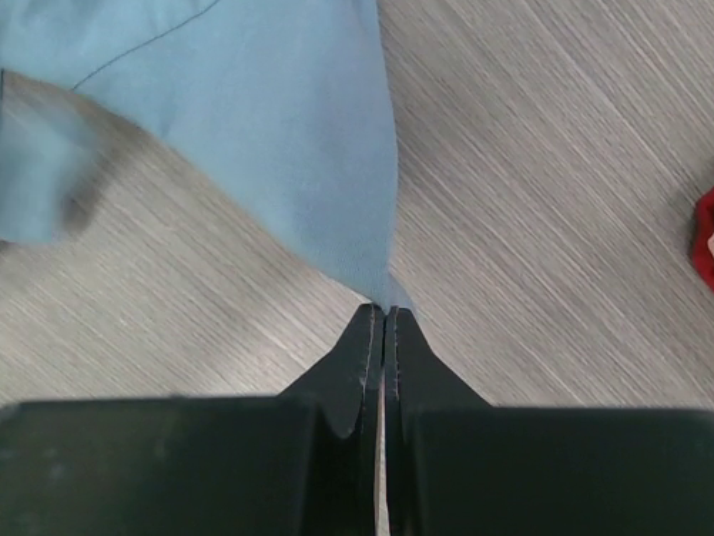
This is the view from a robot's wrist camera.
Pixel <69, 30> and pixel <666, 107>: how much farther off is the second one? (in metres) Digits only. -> 0.053
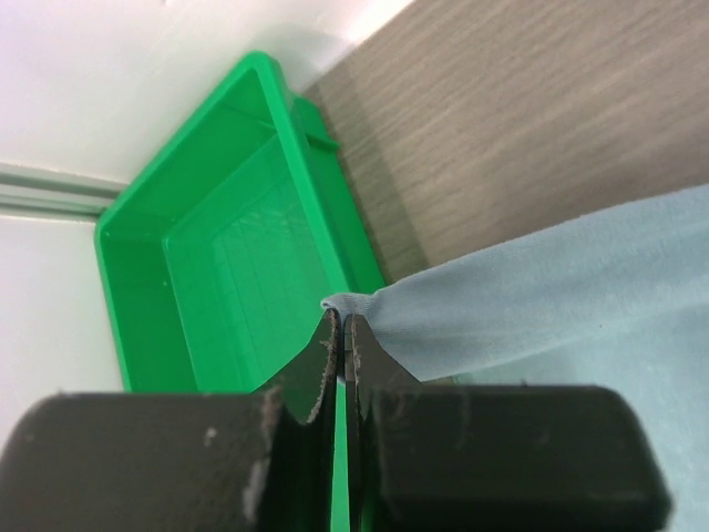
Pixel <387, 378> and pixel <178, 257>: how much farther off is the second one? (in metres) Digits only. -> 0.322
